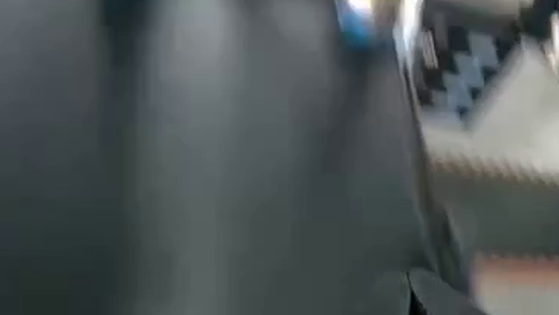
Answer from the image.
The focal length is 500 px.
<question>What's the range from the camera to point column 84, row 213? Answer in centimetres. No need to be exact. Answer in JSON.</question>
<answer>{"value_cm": 42}</answer>
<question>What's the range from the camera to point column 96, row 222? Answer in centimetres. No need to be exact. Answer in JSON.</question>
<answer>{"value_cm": 42}</answer>
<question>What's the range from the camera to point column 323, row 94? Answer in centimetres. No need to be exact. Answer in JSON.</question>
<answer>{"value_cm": 58}</answer>
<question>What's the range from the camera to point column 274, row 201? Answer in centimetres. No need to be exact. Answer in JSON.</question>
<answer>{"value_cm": 47}</answer>
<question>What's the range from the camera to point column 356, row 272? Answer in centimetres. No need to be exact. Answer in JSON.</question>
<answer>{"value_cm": 43}</answer>
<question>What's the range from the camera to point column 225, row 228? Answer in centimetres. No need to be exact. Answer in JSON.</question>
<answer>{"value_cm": 44}</answer>
